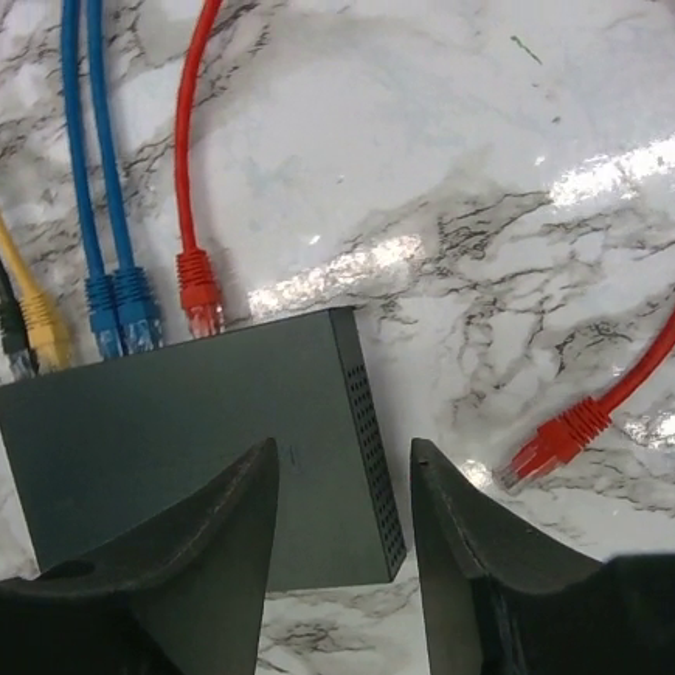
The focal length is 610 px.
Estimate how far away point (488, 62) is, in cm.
20.1
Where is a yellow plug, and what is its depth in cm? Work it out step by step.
Pixel: (50, 342)
Opposite edges: (34, 292), (60, 369)
Span in the image = √((60 - 34)² + (369 - 292)²) = 81 px
Physical span ≈ 3.3 cm
Depth = focal length × physical span / span in the image = 610 × 3.3 / 81 = 24.9 cm
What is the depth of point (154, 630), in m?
0.063
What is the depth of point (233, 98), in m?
0.229
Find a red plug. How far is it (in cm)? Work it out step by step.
Pixel: (196, 275)
Opposite edges: (196, 250), (204, 335)
Span in the image = √((204 - 196)² + (335 - 250)²) = 85 px
Physical span ≈ 3.2 cm
Depth = focal length × physical span / span in the image = 610 × 3.2 / 85 = 23.0 cm
